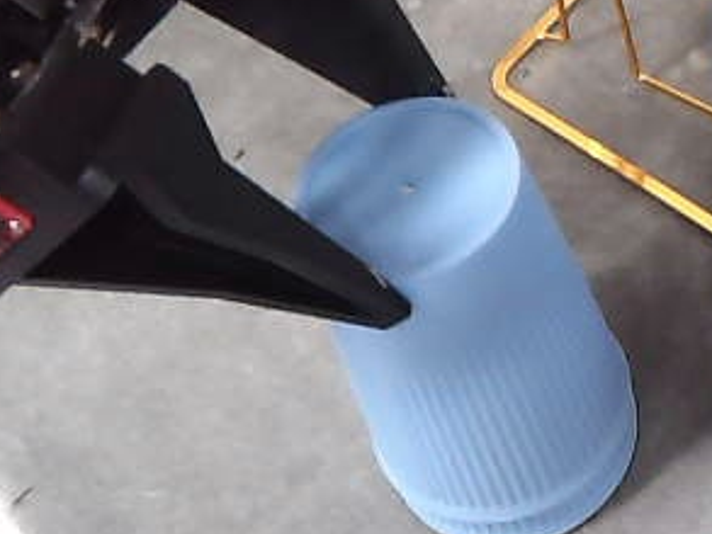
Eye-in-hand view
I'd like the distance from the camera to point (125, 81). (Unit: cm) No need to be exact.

Estimated at 20 centimeters.

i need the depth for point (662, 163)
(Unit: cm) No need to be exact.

It's about 39 centimeters away.

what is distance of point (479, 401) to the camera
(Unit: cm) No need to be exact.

I'd estimate 27 centimeters.

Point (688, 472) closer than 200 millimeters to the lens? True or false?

False

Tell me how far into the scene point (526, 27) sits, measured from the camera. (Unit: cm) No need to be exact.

That's 45 centimeters.

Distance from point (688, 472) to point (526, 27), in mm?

Estimated: 208 millimeters.

